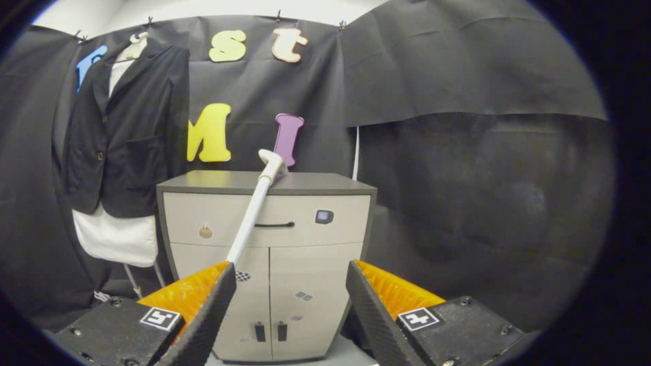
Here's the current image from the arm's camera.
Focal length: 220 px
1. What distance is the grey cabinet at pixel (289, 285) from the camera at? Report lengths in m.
0.526 m
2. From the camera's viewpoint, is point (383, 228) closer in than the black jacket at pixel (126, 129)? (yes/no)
no
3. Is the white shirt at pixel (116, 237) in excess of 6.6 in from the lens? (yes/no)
yes
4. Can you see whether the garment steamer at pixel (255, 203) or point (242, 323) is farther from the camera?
point (242, 323)
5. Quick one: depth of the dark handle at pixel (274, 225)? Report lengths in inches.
19.0 in
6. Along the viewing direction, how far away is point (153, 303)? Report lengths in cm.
6.5 cm
